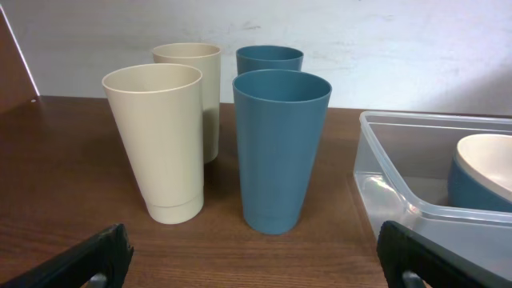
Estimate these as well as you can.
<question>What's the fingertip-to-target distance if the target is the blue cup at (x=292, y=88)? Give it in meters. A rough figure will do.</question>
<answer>0.21 m</answer>
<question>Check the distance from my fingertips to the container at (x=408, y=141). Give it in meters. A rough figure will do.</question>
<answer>0.35 m</answer>
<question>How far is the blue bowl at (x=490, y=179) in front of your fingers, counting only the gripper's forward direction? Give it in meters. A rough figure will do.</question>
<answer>0.15 m</answer>
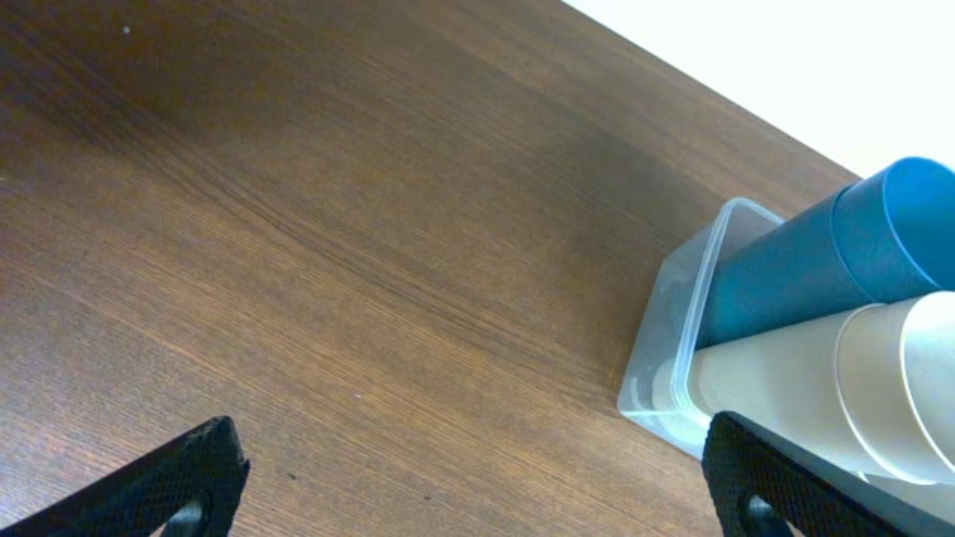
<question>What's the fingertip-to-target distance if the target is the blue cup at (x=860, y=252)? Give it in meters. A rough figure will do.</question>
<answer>0.28 m</answer>
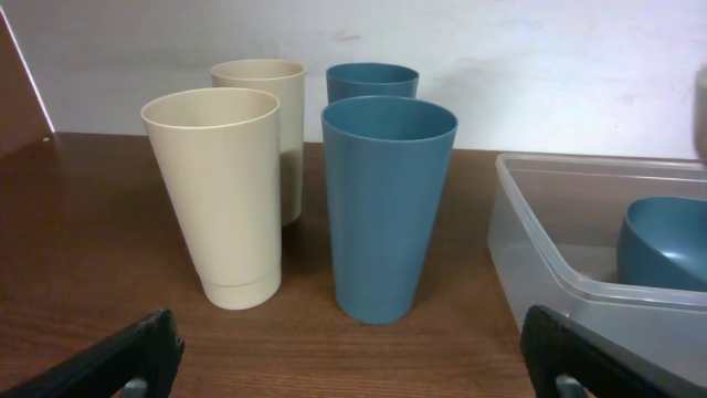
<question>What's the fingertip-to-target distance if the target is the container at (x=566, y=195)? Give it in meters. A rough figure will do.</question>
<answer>0.35 m</answer>
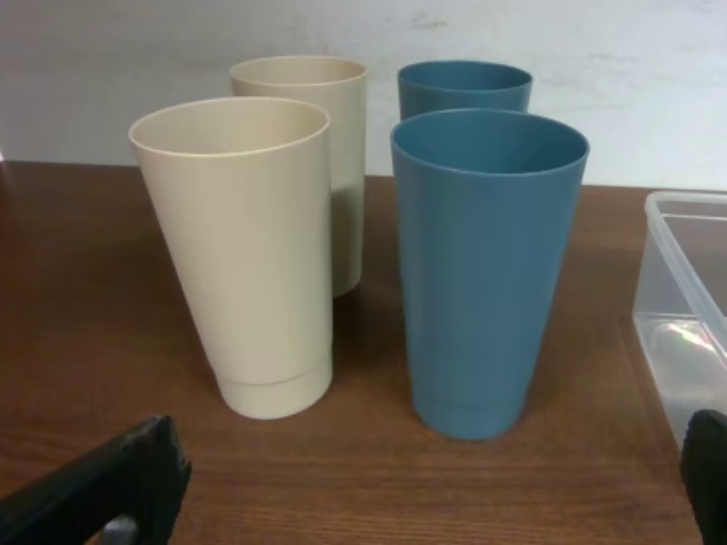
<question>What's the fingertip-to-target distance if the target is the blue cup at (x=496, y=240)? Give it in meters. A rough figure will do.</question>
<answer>0.13 m</answer>
